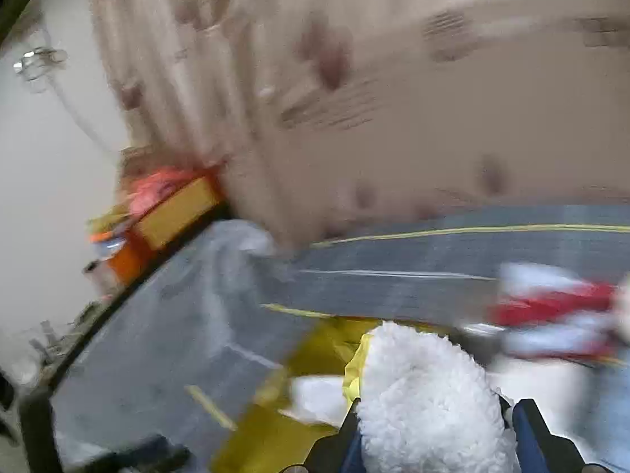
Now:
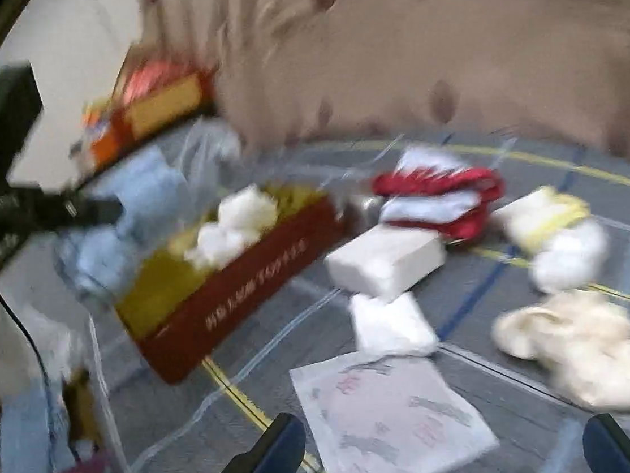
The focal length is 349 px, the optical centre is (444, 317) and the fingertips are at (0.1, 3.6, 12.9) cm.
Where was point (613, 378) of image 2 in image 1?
out of view
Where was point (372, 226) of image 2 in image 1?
[499, 355]
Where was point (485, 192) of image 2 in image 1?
[603, 307]
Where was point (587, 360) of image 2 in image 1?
out of view
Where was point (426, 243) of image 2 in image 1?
[570, 379]
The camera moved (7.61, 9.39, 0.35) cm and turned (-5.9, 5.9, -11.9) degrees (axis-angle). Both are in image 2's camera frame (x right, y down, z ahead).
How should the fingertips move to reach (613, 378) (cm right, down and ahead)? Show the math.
Same point in image 1: out of view, so can't triangulate
Estimated depth ≈ 16.6 cm
Right of the camera ≈ 8.9 cm
Down from the camera ≈ 3.2 cm
From the fingertips = (right, down, depth) − fingertips = (8.9, 3.2, 16.6) − (0.1, 3.6, 12.9) = (8.8, -0.4, 3.7) cm
Would the fingertips close on that exact spot? no
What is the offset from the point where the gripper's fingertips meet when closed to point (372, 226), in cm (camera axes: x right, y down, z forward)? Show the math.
Same point in image 1: (499, 355)
Lens distortion: small
Without the rotation = (499, 355) rotated by (5.9, -5.9, 11.9) degrees = (457, 326)
Parallax in y = 326 − 226 = 100 px
Pixels from centre = 326 − 317 = 9 px
Depth = (focal length × move down − pixels from centre × move ahead) ÷ parallax = (349 × 9.39 − 9 × 0.35) ÷ 100 = (3277.11 − 3.15) ÷ 100 = 3273.96 ÷ 100 = 32.7 cm
Right of the camera ≈ -7.0 cm
Down from the camera ≈ -8.9 cm
From the fingertips = (right, down, depth) − fingertips = (-7.0, -8.9, 32.7) − (0.1, 3.6, 12.9) = (-7.1, -12.5, 19.8) cm
Would the fingertips close on that exact spot? no
